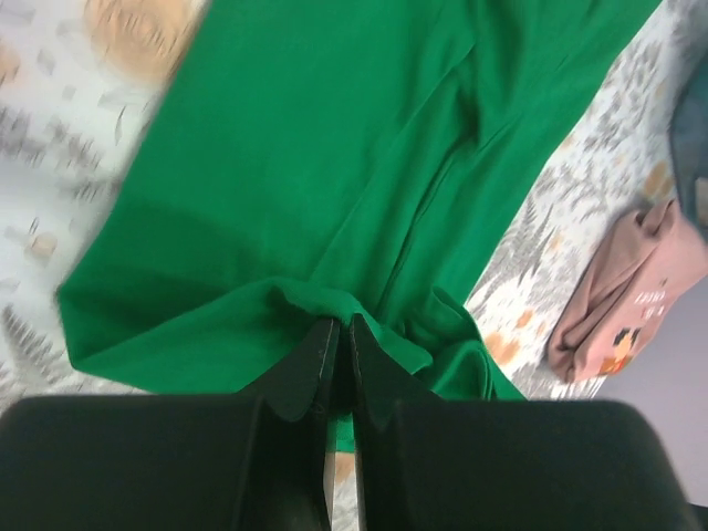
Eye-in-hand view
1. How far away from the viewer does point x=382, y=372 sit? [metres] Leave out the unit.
0.091
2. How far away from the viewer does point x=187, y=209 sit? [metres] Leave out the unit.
0.193
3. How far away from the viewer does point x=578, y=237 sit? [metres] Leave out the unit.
0.413
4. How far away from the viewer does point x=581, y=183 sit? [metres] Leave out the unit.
0.374
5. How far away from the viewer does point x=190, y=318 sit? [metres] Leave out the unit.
0.205
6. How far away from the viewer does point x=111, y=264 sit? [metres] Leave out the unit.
0.186
